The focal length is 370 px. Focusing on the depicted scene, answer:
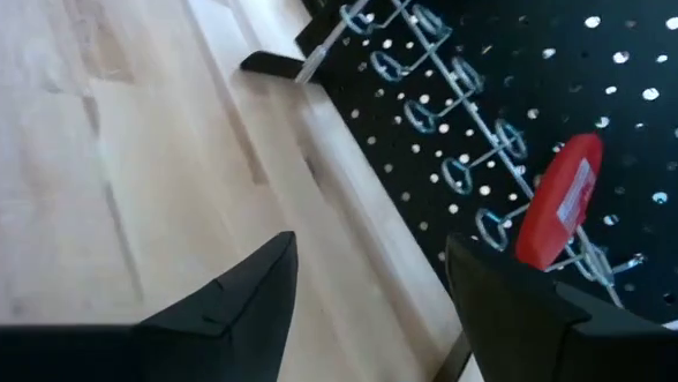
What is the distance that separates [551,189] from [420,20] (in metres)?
0.15

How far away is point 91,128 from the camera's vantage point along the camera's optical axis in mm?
164

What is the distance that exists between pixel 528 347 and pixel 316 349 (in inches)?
5.48

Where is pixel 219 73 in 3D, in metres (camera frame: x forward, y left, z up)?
(0.255, 0.082, 0.081)

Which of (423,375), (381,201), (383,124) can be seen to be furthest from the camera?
(381,201)

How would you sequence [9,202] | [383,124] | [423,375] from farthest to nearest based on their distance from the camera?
[383,124]
[423,375]
[9,202]

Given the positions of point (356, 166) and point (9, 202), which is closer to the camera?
point (9, 202)

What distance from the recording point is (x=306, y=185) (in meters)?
0.26

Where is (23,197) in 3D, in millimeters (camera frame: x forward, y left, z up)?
(131, 112, -2)

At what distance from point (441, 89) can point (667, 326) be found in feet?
0.62

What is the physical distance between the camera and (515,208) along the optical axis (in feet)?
0.78

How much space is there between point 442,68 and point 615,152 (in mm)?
114

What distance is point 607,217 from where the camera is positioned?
21.5cm

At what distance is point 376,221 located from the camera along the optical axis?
30.1 cm

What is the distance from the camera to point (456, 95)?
0.824 ft

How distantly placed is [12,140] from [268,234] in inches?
4.60

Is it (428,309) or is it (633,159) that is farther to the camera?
(428,309)

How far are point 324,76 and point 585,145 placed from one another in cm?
19.4

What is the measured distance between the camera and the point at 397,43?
0.26 metres

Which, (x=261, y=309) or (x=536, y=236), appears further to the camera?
(x=536, y=236)

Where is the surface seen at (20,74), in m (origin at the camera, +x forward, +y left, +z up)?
(0.153, 0.133, 0.049)

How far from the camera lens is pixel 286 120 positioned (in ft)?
0.93

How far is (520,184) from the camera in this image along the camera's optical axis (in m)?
0.23
